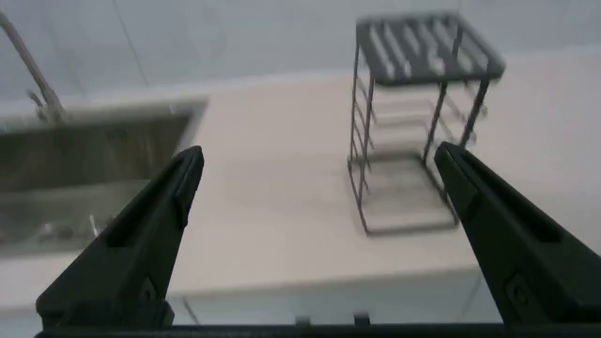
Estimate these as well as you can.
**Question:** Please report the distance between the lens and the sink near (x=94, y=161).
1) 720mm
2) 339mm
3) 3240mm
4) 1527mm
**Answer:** 1

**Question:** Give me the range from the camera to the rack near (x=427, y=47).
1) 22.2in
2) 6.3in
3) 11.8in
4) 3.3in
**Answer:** 3

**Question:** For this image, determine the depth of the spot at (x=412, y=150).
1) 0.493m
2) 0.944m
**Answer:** 1

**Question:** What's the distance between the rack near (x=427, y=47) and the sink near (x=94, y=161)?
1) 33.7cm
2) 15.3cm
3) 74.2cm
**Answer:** 3

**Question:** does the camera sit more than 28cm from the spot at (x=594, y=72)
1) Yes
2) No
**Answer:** 1

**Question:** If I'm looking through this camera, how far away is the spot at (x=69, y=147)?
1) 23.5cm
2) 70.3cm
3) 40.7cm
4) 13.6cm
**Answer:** 2

